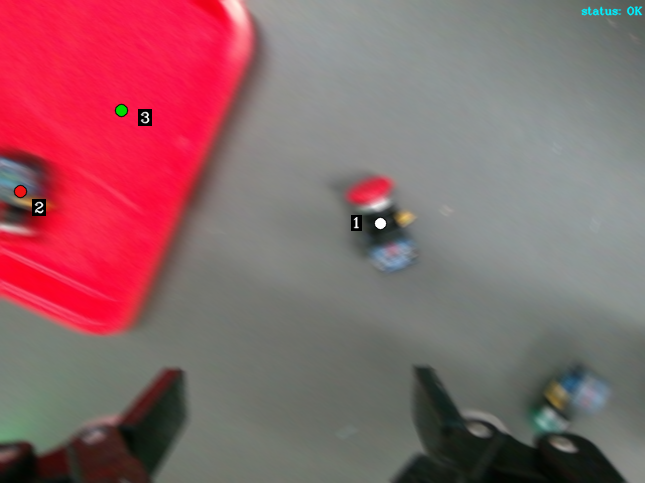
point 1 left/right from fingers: 0.056 metres to the right
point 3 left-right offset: 0.159 metres to the left
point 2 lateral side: left
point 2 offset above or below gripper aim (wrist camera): 0.094 metres up
